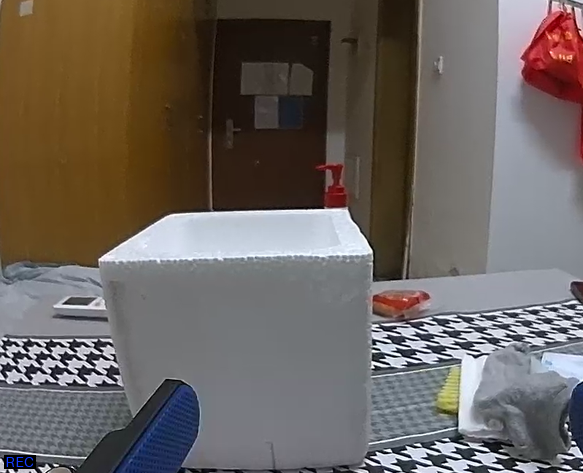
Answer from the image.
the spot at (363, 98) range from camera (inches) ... 128.3
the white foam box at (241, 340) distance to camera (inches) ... 10.7
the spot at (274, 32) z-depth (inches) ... 147.7
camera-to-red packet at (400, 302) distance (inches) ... 22.1
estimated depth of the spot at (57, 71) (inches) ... 53.8
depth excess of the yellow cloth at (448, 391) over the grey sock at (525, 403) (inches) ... 3.1
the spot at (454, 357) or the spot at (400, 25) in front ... spot at (454, 357)
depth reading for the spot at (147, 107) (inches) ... 66.0
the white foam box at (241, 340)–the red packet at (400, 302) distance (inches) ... 13.3
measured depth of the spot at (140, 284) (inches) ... 10.4
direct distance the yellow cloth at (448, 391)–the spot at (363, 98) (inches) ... 124.1
